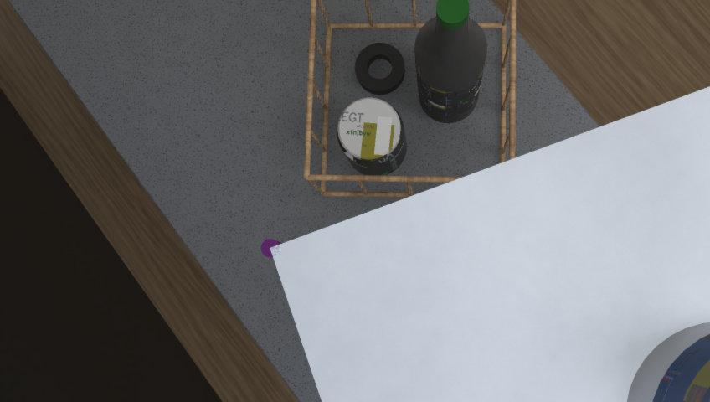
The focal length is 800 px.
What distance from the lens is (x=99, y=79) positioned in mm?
1074

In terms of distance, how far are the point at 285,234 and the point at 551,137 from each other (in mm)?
356

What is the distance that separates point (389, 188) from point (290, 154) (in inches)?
5.33

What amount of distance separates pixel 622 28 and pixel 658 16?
0.08 metres

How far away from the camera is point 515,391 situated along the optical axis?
36.0 centimetres

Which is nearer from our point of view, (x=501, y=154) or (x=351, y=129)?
(x=351, y=129)

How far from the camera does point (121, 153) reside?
1057 millimetres

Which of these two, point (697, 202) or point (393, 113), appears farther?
point (393, 113)

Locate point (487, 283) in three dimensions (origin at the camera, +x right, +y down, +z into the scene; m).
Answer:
(0.061, 0.038, 0.368)

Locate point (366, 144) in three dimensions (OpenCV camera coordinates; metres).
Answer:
(0.013, -0.064, 0.909)

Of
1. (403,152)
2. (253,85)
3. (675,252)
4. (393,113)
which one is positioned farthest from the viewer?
(253,85)

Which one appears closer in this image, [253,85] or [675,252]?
[675,252]

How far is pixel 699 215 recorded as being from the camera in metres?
0.36

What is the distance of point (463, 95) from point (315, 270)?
1.819 ft

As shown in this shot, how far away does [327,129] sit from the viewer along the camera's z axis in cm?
102.8

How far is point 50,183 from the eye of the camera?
5.846 feet

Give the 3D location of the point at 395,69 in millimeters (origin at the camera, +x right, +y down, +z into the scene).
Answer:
(51, -167, 1014)

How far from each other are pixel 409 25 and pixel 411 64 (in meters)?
0.05

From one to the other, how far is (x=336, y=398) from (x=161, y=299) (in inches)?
60.59

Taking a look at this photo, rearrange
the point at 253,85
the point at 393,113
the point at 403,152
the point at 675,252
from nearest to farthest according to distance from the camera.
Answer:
the point at 675,252 < the point at 393,113 < the point at 403,152 < the point at 253,85

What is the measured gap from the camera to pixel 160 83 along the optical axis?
106.4 cm

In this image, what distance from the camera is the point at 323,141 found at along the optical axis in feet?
3.36

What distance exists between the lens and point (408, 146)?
1019 millimetres
